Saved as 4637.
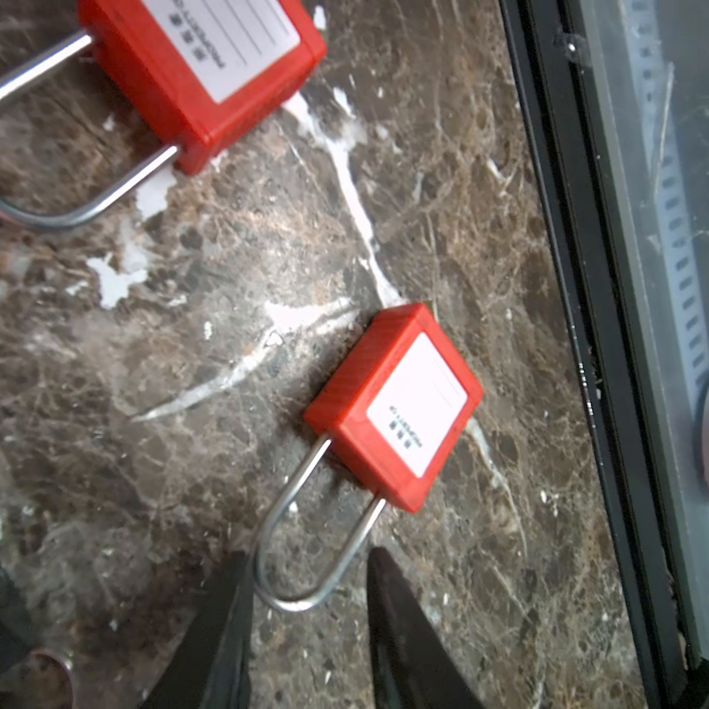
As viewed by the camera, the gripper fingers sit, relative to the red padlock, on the right.
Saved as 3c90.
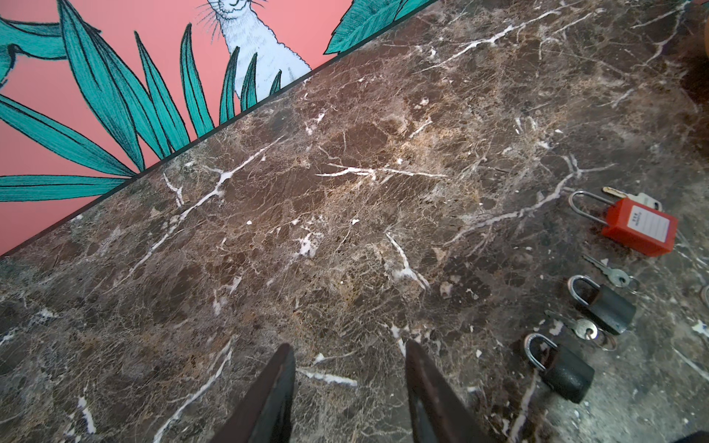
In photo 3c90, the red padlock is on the right.
